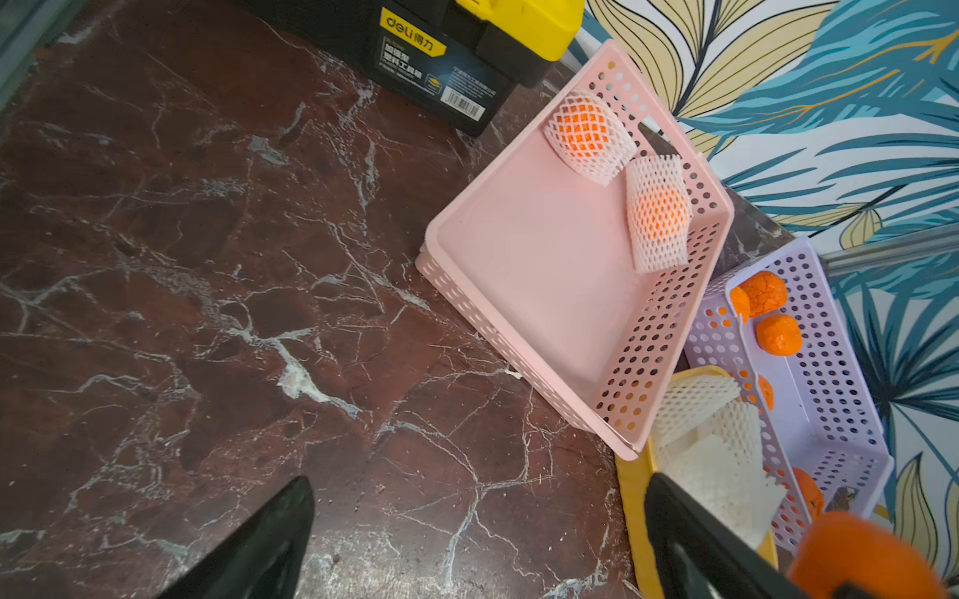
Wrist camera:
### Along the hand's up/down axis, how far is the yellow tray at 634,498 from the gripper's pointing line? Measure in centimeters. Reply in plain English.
The up/down offset of the yellow tray at 634,498 from the tool axis, in the gripper's own frame, is 24.3 centimeters down.

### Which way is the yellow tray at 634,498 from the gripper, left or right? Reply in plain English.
Relative to my fingers, the yellow tray at 634,498 is on my right.

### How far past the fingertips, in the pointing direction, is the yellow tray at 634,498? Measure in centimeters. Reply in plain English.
The remaining forward travel before the fingers are even with the yellow tray at 634,498 is 16.1 centimeters.

